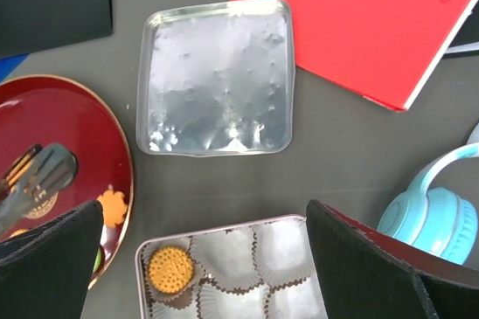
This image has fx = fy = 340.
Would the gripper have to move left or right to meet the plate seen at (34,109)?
left
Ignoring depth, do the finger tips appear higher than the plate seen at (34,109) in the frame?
no
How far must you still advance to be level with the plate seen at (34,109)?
about 274mm
